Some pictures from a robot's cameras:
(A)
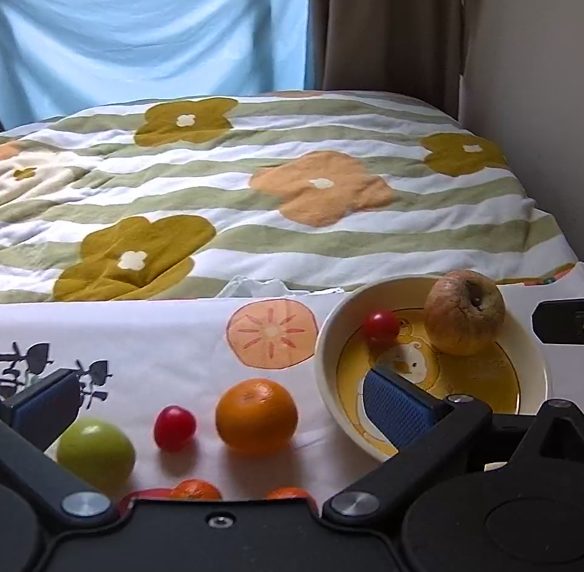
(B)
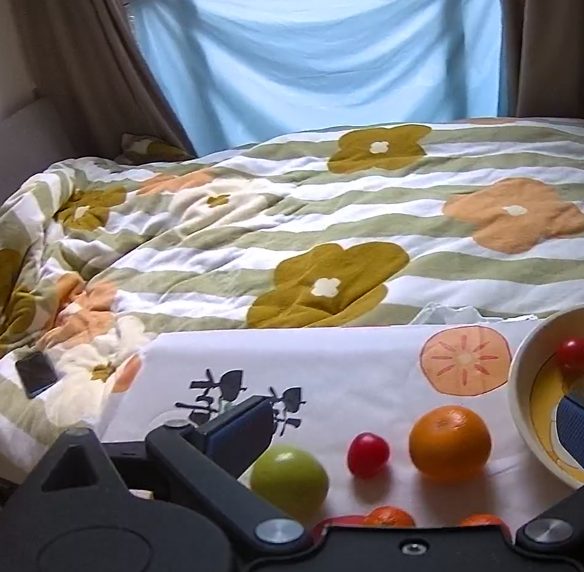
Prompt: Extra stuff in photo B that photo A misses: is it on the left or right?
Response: left

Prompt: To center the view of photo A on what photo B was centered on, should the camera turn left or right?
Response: left

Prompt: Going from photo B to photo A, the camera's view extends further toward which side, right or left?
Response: right

